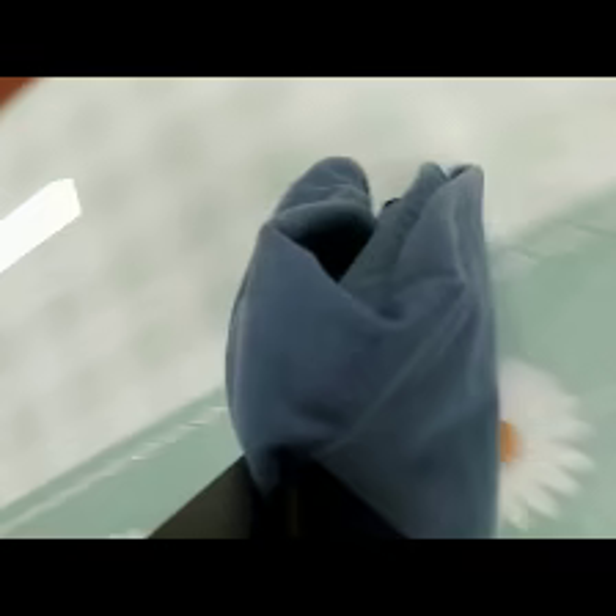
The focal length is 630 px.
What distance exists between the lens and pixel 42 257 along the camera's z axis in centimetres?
59.1

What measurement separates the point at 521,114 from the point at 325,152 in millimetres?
141

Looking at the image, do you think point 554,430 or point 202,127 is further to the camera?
point 202,127

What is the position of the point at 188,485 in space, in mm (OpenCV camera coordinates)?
(-64, 116, 513)

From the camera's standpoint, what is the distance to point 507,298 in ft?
1.414

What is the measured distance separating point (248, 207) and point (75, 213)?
17.6 cm

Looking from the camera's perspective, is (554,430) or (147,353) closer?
(554,430)

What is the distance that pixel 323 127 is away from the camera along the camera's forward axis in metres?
0.494

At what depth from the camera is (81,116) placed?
0.590 metres

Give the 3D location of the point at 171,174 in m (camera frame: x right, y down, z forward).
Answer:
(-0.083, -0.146, 0.544)

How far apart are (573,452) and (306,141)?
0.977ft

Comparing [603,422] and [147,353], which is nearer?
[603,422]

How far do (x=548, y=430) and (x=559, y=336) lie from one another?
6.2 centimetres

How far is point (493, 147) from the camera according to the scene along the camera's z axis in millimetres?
443

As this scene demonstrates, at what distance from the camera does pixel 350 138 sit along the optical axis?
48.4 centimetres

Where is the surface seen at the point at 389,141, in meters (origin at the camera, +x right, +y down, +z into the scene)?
(0.091, -0.151, 0.472)

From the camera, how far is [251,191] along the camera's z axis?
0.513 metres

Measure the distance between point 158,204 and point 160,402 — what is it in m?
0.171

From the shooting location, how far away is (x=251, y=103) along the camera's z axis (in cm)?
52.0

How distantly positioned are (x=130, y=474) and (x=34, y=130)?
13.50 inches

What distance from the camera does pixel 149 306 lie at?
0.541 metres
